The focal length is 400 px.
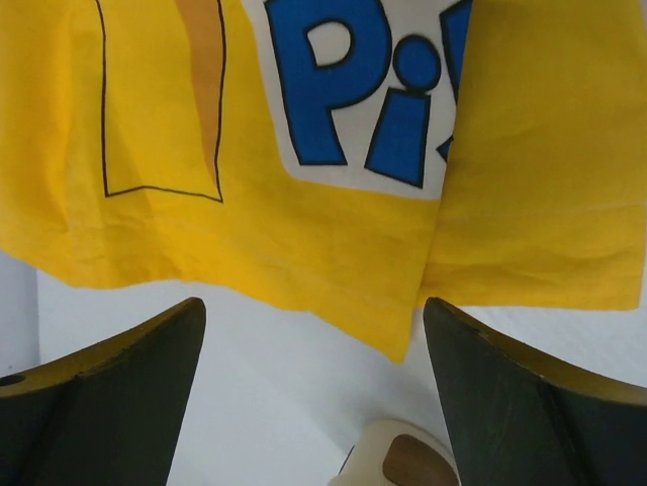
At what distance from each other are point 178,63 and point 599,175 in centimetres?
17.2

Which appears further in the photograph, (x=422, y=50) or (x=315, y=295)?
(x=315, y=295)

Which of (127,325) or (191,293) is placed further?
(127,325)

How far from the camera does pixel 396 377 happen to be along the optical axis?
226mm

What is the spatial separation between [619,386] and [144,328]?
107mm

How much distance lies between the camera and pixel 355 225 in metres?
0.166

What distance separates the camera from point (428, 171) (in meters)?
0.140

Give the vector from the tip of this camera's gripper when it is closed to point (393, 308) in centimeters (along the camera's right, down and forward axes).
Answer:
(3.5, 0.8, 2.8)

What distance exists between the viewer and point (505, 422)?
84mm

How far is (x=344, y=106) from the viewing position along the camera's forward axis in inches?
5.70

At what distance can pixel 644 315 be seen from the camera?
0.143 metres

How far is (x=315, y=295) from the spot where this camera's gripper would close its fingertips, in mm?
56

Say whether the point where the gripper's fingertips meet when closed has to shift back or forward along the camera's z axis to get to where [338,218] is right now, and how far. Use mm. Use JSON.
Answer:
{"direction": "forward", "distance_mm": 20}

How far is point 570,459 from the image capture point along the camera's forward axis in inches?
2.49

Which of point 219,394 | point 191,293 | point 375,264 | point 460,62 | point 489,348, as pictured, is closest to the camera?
point 489,348

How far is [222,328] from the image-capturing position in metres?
0.297

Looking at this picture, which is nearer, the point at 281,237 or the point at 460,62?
the point at 460,62

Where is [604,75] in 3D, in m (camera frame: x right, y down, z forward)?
(0.081, -0.050, 0.114)

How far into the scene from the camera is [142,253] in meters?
0.247

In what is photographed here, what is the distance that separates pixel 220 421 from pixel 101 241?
0.767 feet

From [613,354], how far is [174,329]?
165 millimetres

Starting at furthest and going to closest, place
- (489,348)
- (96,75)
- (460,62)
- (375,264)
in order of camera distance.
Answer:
(96,75)
(375,264)
(460,62)
(489,348)

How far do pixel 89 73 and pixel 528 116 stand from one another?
20.9 cm

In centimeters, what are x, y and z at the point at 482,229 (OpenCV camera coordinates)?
(6.2, -0.7, 15.3)

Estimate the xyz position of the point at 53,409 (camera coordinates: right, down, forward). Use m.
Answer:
(-0.043, 0.026, 0.063)

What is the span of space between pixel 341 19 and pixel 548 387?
0.122 meters

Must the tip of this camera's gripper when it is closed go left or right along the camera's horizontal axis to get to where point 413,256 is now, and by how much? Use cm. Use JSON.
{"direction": "right", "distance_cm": 4.0}
